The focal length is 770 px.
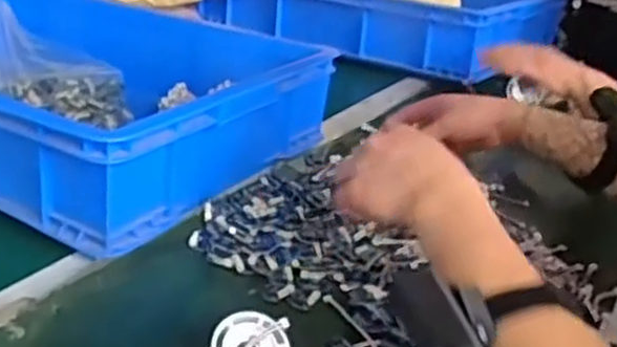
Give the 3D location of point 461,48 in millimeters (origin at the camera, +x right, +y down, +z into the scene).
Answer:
(233, -193, 1204)

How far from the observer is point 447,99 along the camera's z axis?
0.923m

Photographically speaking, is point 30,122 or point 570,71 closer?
point 30,122

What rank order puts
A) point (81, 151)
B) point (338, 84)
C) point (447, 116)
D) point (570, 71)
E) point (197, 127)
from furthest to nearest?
point (338, 84) → point (570, 71) → point (447, 116) → point (197, 127) → point (81, 151)

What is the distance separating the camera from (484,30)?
4.002 feet

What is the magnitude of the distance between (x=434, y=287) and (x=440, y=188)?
0.090 metres

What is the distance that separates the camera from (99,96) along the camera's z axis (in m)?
0.885

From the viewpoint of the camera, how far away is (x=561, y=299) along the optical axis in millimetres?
476

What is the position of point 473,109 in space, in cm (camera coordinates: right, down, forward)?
(18.8, -7.4, 90.3)

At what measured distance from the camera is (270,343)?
0.547m

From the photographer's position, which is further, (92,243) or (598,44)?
(598,44)

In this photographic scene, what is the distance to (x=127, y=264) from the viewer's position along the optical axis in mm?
648

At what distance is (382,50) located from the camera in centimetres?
129.7

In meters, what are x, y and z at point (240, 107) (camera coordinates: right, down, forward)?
(-0.067, -0.065, 0.753)

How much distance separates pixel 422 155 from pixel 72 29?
0.733 m

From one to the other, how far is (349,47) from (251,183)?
0.585 m

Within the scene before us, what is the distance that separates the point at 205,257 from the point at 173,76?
457 millimetres

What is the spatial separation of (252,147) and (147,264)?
0.226 m

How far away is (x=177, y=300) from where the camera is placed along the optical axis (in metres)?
0.624

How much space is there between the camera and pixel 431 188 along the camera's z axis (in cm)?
54.0

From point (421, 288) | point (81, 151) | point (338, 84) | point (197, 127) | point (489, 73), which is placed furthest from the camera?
point (338, 84)

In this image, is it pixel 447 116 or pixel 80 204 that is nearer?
pixel 80 204

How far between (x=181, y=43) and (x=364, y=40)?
36.7 centimetres
